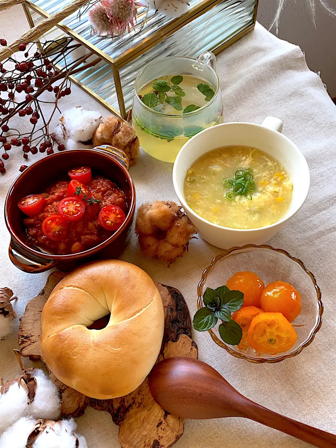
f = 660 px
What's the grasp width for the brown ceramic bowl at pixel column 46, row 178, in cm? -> 10.5 cm.
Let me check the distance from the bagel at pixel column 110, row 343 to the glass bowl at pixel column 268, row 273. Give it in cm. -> 14.9 cm.
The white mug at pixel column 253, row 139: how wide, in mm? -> 117 mm.
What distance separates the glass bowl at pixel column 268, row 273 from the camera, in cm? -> 54.9 cm.
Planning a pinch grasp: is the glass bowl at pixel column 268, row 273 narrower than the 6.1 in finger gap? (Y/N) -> Y.
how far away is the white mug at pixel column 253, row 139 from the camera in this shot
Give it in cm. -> 57.4 cm.
